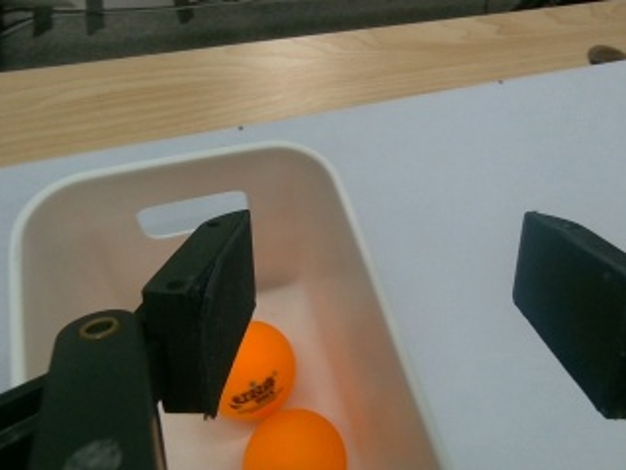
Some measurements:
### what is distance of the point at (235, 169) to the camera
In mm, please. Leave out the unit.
154

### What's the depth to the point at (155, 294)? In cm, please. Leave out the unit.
7.0

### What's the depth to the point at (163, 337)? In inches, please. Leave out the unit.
2.8

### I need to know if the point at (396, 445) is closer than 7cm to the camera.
No.

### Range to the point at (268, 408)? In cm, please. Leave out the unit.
17.9

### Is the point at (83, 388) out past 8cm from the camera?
No.

